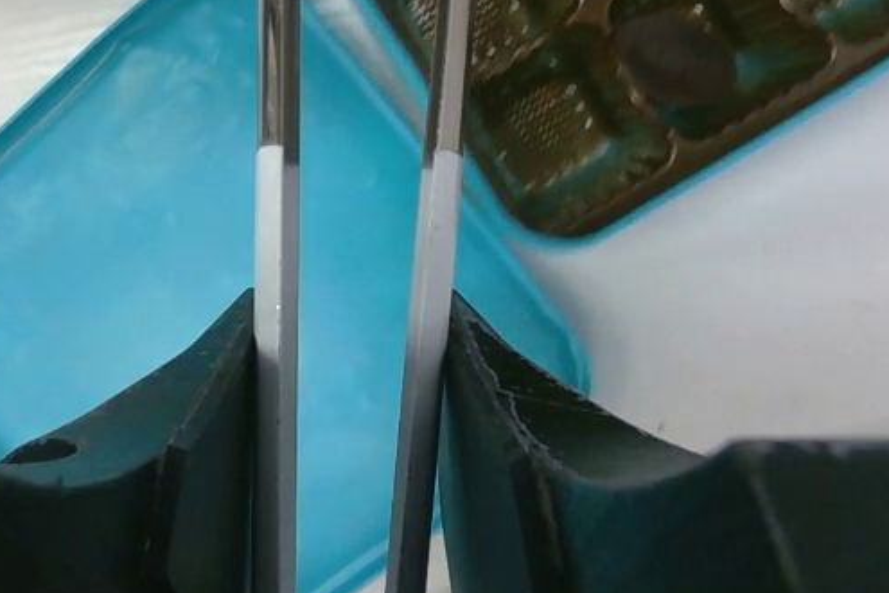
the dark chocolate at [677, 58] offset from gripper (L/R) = right 3.2 inches
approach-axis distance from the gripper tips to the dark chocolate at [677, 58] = 2.9 inches
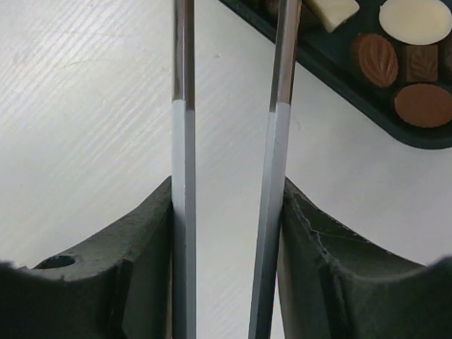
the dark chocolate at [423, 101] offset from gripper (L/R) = right 4.3 inches
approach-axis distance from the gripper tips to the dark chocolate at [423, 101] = 3.2 inches
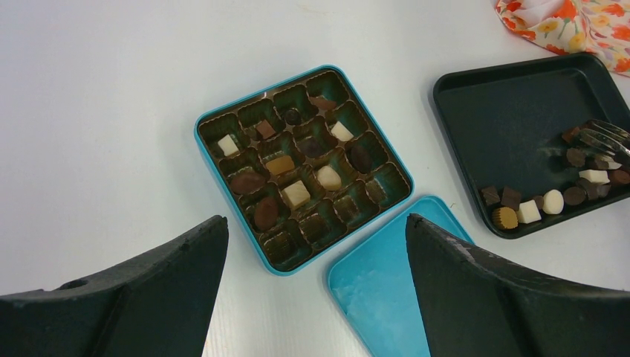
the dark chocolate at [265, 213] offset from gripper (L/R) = left 2.2 inches
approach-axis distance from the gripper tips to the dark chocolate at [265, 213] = 4.2 inches
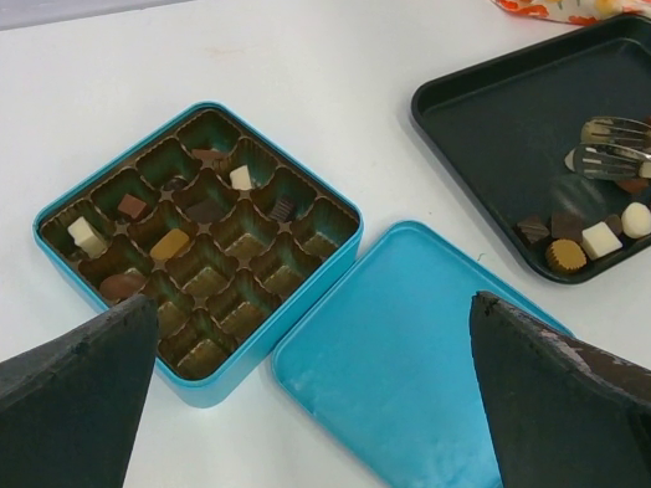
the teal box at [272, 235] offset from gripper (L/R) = left 1.3 inches
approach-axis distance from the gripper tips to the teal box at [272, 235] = 7.5 inches
